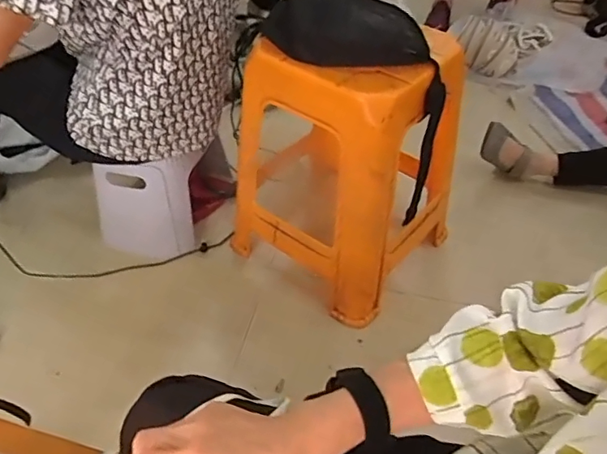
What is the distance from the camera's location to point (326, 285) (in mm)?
1130

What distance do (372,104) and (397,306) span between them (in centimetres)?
48.1

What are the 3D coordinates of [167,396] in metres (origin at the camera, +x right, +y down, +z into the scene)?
(-0.125, 0.156, 0.469)

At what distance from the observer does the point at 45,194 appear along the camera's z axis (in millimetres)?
1292

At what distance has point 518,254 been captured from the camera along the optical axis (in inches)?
46.91

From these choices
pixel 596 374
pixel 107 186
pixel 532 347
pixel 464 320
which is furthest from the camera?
pixel 107 186

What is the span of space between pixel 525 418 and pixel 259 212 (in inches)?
28.69

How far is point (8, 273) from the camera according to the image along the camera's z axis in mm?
1061

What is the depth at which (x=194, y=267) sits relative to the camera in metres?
1.12

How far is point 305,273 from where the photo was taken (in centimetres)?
115.2

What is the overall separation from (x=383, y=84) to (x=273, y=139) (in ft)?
2.05

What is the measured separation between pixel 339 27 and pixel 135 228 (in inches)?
24.38

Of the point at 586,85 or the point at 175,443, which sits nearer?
the point at 175,443

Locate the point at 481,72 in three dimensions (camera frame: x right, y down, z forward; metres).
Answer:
(0.593, -0.514, 1.701)

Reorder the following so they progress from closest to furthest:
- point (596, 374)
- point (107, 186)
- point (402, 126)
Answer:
point (596, 374), point (402, 126), point (107, 186)

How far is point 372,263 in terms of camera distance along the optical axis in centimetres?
94.8

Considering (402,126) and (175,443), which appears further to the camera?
(402,126)

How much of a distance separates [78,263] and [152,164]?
36.7cm

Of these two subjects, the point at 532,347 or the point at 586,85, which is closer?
the point at 532,347

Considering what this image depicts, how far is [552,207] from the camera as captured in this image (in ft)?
4.24

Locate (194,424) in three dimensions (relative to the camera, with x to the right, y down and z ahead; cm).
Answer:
(-7.9, 14.4, 37.2)

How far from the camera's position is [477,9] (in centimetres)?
237.2

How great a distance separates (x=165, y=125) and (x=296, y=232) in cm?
31.6
